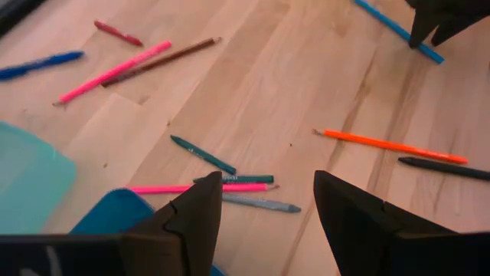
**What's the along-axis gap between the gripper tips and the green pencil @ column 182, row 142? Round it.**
roughly 17 cm

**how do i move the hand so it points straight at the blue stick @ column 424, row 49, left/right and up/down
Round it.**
right by 23 cm, up by 6 cm

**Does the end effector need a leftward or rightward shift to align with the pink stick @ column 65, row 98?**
left

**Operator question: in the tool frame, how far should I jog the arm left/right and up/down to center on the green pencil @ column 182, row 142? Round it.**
left by 9 cm, down by 5 cm

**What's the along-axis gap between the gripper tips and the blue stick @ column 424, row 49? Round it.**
roughly 26 cm

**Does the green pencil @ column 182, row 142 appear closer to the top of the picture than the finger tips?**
yes

